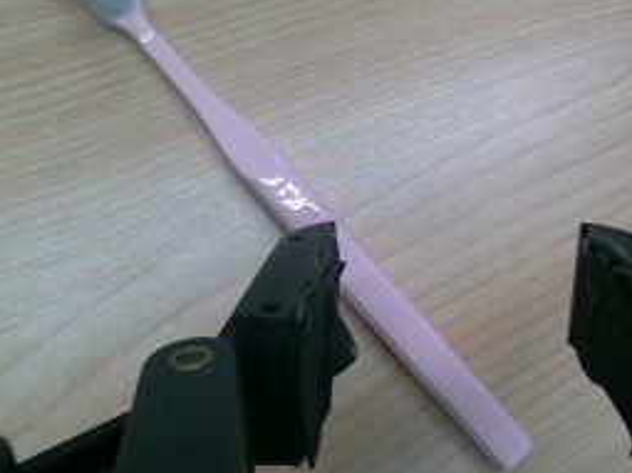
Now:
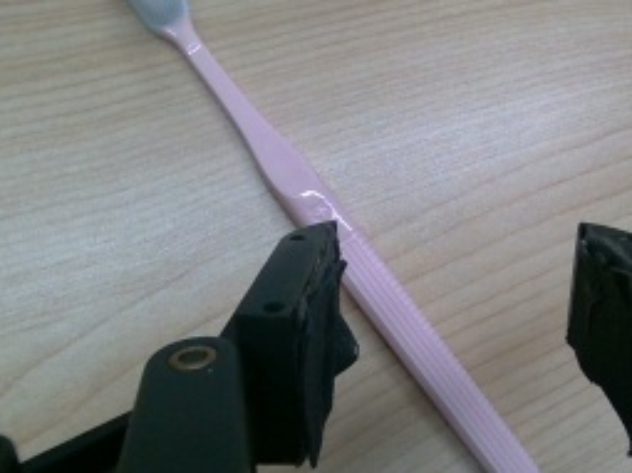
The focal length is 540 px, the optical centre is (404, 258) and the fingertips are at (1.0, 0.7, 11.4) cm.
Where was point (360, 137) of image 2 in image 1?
[325, 117]
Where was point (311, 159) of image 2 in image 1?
[276, 143]
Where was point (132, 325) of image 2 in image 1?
[104, 322]
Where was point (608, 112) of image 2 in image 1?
[578, 75]
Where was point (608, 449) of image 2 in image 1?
[602, 416]
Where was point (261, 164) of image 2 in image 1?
[225, 151]
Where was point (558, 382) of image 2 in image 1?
[546, 352]
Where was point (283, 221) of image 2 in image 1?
[252, 206]
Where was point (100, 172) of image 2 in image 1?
[61, 169]
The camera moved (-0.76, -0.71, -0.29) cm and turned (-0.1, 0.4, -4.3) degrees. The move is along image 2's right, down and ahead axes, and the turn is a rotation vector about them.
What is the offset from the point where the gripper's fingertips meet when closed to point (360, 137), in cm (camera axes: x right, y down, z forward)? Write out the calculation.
Match in image 1: (325, 117)
Lens distortion: small
With the camera's turn undone = (325, 117) rotated by (0.1, -0.4, 4.3) degrees = (332, 110)
Disparity in x = 332 − 360 = -28 px
Pixels from centre = 332 − 404 = -72 px
Depth = (focal length × move right − pixels from centre × move ahead) / disparity = (540 × (-0.76) − (-72) × (-0.29)) / (-28) = (-410.4 − 20.88) / (-28) = -431.28 / (-28) = 15.4 cm
Right of the camera = (x − centre x) × depth / focal length = (360 − 404) × 15.4 / 540 = -1.3 cm
Down from the camera = (y − centre y) × depth / focal length = (137 − 258) × 15.4 / 540 = -3.5 cm
Offset = (right, down, depth) − fingertips = (-1.3, -3.5, 15.4) − (1.0, 0.7, 11.4) = (-2.3, -4.2, 4.0) cm
Between the fingers? no
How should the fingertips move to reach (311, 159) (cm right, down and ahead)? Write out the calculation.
Match in image 1: (276, 143)
Lens distortion: small
With the camera's turn undone = (276, 143) rotated by (0.1, -0.4, 4.3) degrees = (281, 132)
Disparity in x = 281 − 311 = -30 px
Pixels from centre = 281 − 404 = -123 px
Depth = (focal length × move right − pixels from centre × move ahead) / disparity = (540 × (-0.76) − (-123) × (-0.29)) / (-30) = (-410.4 − 35.67) / (-30) = -446.07 / (-30) = 14.9 cm
Right of the camera = (x − centre x) × depth / focal length = (311 − 404) × 14.9 / 540 = -2.6 cm
Down from the camera = (y − centre y) × depth / focal length = (159 − 258) × 14.9 / 540 = -2.7 cm
Offset = (right, down, depth) − fingertips = (-2.6, -2.7, 14.9) − (1.0, 0.7, 11.4) = (-3.6, -3.4, 3.5) cm
Between the fingers? no
